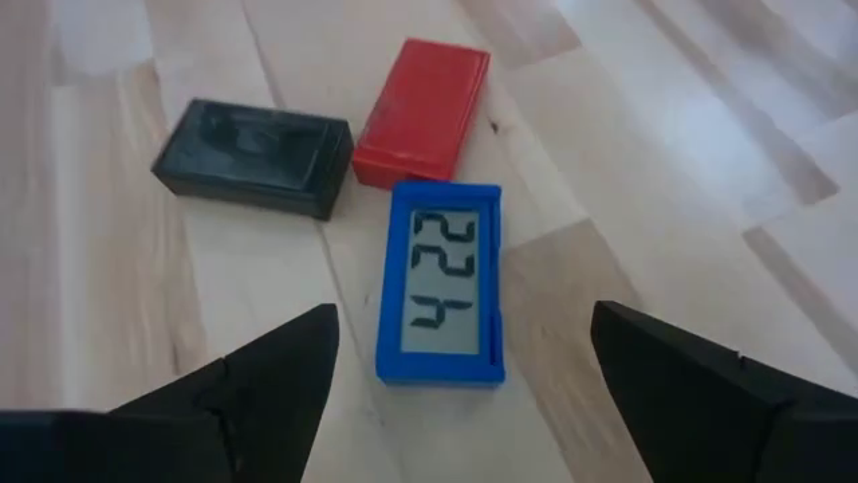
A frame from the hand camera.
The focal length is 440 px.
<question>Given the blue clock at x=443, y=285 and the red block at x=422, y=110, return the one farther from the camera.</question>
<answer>The red block sits farther back.</answer>
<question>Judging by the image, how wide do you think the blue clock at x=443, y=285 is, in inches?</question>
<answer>Best guess: 1.4 in.</answer>
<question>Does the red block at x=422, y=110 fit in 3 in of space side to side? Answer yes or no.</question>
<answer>yes</answer>
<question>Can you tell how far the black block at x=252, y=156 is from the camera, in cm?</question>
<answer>Roughly 15.0 cm from the viewpoint.</answer>
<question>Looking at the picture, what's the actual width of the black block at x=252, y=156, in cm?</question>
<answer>The black block at x=252, y=156: about 3.7 cm.</answer>
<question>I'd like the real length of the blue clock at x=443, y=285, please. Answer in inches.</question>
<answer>Looks like 2.5 in.</answer>
